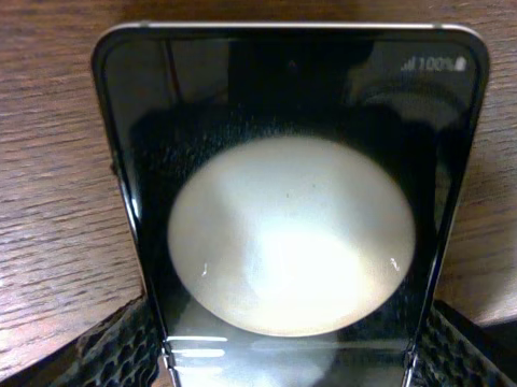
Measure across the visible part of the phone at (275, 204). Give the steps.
Physical span: about 7.3 cm
Opposite edges: (125, 204), (457, 204)
Span in pixels = 457 - 125 = 332 px
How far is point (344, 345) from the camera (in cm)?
9.2
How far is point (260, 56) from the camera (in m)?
0.06
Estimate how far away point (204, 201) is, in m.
0.07
